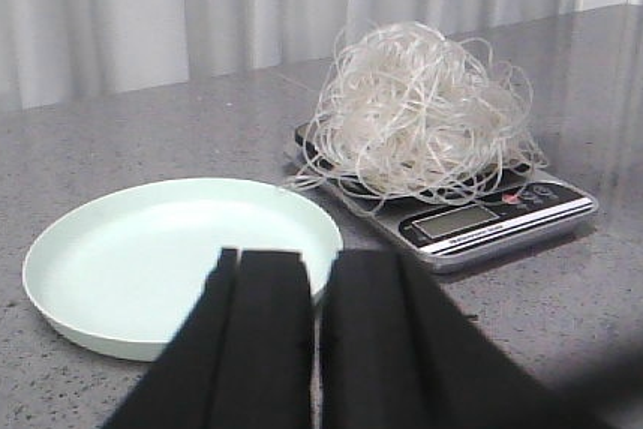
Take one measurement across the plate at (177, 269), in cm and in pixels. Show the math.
Real size ≈ 18.1 cm
Edge pixels: (39, 310), (323, 208)
Size in the image = √((323 - 39)² + (310 - 208)²) = 302 px
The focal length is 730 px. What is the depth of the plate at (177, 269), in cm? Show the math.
Distance from the camera = focal length × real size / size in the image = 730 × 18.1 / 302 = 43.8 cm
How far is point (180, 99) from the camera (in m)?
0.77
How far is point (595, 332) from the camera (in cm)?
39.7
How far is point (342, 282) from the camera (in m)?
0.10
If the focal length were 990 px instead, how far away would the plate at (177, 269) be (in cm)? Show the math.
Distance from the camera = focal length × real size / size in the image = 990 × 18.1 / 302 = 59.3 cm
